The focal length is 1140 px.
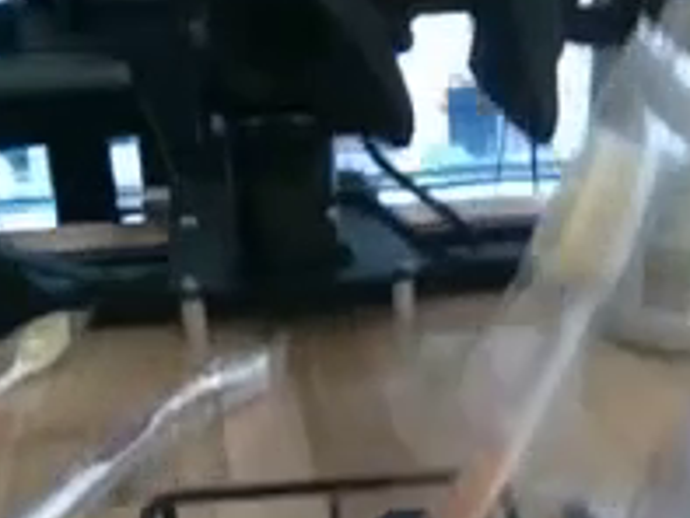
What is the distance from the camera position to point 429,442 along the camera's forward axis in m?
0.456

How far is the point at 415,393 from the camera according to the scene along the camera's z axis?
0.504 meters

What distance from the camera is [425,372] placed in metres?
0.524

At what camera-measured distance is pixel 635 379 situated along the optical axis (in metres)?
0.502

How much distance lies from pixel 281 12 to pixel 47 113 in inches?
26.06

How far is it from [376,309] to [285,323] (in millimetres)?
48

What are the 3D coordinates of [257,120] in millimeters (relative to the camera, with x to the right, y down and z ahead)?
(-40, -68, 584)

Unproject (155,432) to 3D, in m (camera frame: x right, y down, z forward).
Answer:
(-0.075, 0.072, 0.478)

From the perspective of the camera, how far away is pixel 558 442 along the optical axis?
1.478ft

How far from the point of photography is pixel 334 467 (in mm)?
445

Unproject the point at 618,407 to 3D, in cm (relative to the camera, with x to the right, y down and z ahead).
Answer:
(11.9, 6.4, 47.7)

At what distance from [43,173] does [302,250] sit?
430 mm

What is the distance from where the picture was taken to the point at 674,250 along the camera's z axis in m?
0.510

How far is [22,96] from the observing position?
919 mm

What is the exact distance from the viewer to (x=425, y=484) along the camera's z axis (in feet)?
1.388
